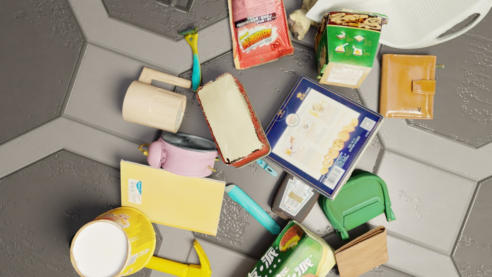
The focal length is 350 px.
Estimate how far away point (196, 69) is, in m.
0.714
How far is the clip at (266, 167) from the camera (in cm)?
73.5
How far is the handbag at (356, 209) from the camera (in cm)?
70.9
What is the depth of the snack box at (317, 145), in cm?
68.6
